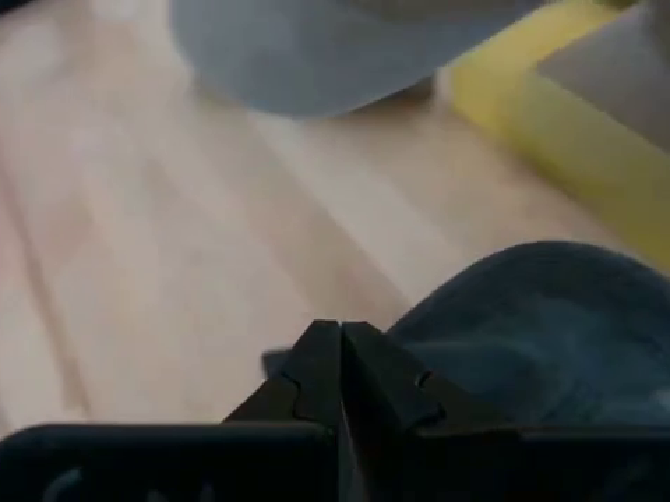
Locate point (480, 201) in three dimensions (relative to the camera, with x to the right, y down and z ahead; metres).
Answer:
(0.094, -0.032, 0.304)

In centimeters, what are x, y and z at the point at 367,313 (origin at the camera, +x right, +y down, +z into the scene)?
(1.9, 3.7, 26.9)

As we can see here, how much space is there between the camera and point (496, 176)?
313 mm

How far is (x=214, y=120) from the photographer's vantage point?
0.360 m

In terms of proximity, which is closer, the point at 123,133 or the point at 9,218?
the point at 9,218

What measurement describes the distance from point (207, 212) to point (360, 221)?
10.8cm

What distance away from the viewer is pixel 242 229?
305 millimetres

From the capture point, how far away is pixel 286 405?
0.207ft

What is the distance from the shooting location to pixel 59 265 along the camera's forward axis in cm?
29.8

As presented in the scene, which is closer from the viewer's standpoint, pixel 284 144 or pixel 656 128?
pixel 656 128

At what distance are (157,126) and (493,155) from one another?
0.855ft

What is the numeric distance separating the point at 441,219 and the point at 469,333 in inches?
3.68

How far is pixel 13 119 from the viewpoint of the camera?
38.1 cm

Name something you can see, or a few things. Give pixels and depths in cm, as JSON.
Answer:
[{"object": "dark hat", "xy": [571, 329], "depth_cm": 22.4}]

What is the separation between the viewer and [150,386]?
0.253 meters

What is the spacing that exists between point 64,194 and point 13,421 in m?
0.169

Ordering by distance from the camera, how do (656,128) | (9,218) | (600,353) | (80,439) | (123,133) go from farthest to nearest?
(123,133)
(9,218)
(656,128)
(600,353)
(80,439)

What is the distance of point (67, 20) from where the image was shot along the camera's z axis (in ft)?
1.493
